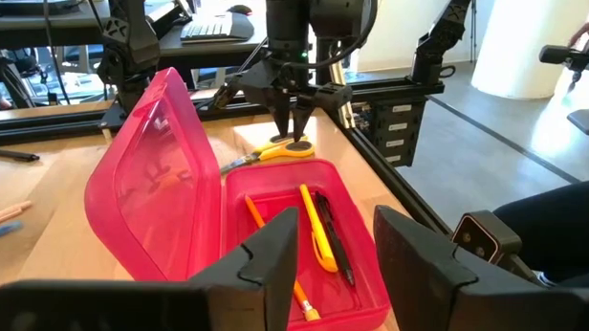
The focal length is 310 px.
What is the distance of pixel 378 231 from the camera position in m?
0.10

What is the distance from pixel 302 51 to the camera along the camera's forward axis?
1.349ft

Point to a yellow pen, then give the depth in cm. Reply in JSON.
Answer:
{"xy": [319, 233], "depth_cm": 32.8}

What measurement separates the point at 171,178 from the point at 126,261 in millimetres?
99

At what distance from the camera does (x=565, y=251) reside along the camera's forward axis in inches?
26.67

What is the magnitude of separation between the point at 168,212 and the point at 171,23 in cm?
96.7

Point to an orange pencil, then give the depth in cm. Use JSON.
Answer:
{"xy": [301, 296], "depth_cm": 27.4}

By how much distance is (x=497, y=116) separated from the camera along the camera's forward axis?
2628 mm

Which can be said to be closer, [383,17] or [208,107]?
[208,107]

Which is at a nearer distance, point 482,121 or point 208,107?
point 208,107

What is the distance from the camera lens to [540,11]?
2577 millimetres

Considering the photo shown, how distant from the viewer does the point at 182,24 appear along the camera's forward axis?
1.05m

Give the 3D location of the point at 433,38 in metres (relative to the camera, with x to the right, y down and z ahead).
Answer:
(0.290, -0.264, 0.638)

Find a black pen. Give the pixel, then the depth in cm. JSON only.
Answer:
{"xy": [336, 242], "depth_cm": 32.9}

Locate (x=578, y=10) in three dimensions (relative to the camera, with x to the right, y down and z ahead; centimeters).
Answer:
(236.9, -129.5, 253.4)

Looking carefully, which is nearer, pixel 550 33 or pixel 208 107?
pixel 208 107

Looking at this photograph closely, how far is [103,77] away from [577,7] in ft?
11.56

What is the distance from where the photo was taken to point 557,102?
9.399 ft

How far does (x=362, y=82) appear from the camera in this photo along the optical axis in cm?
69.4

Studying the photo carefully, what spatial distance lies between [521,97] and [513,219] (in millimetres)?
2861
